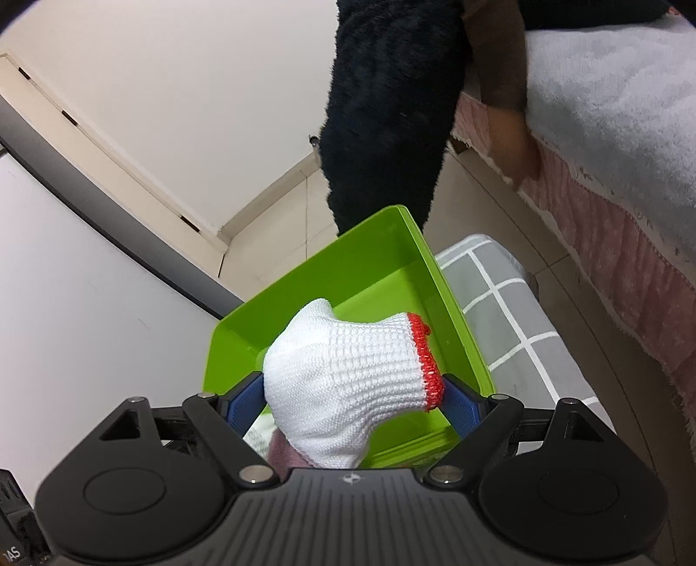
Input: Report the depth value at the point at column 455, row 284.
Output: ~0.266 metres.
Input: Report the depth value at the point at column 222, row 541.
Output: ~0.035 metres.
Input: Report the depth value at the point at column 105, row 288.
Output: ~0.437 metres.
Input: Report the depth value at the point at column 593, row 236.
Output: ~0.247 metres.
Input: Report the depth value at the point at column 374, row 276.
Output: ~0.321 metres.
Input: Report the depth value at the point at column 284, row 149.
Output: ~1.394 metres.
